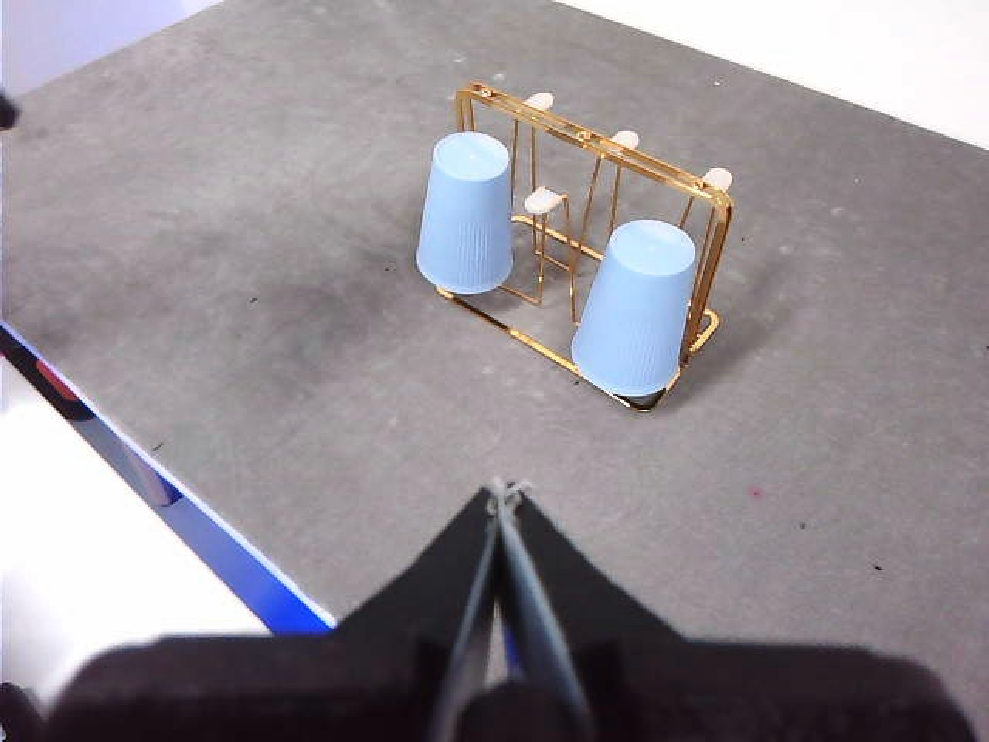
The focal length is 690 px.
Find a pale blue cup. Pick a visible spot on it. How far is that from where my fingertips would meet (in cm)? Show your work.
Where the fingertips would meet: pixel (506, 503), depth ≈ 13.4 cm
Pale blue cup: pixel (465, 238), depth ≈ 51.0 cm
Forward = object depth - fingertip depth = 51.0 - 13.4 = 37.6 cm
Right of the fingertips ≈ -3.0 cm
Down from the fingertips ≈ -12.1 cm
Straight-line distance = √(forward² + right² + down²) = √(37.6² + (-3.0)² + (-12.1)²) = 39.6 cm
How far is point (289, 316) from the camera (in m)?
0.61
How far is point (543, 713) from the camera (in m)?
0.07
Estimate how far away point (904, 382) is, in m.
0.56
